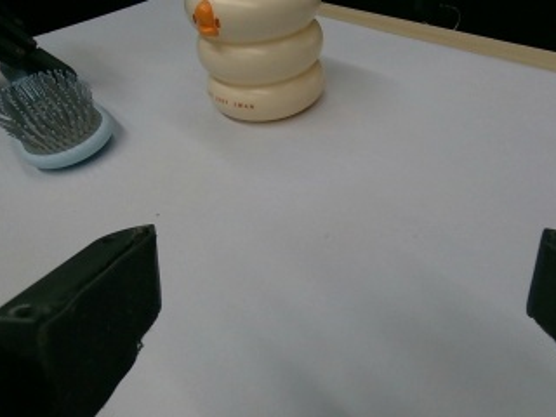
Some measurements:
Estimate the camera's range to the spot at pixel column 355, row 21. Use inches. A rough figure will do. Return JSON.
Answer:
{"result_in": 20}
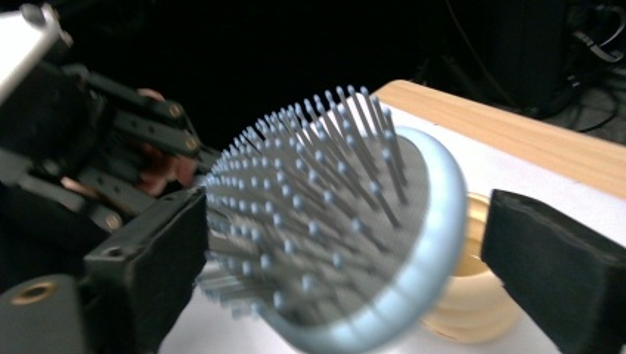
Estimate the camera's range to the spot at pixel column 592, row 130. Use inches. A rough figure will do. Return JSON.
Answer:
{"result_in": 48}
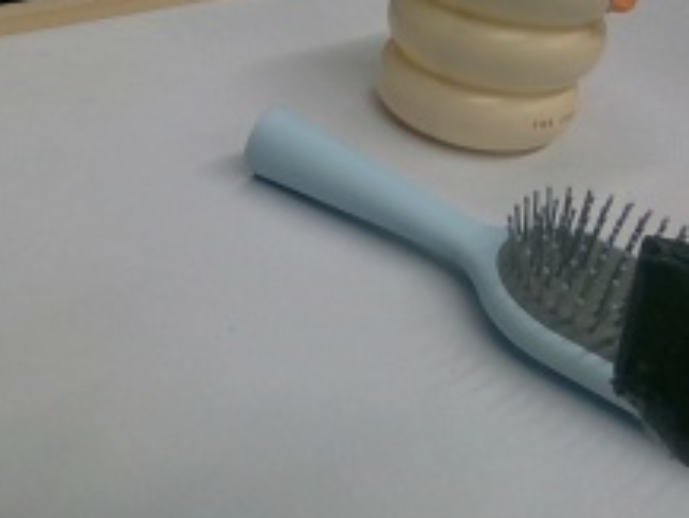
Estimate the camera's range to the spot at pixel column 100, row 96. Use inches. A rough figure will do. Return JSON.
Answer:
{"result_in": 13}
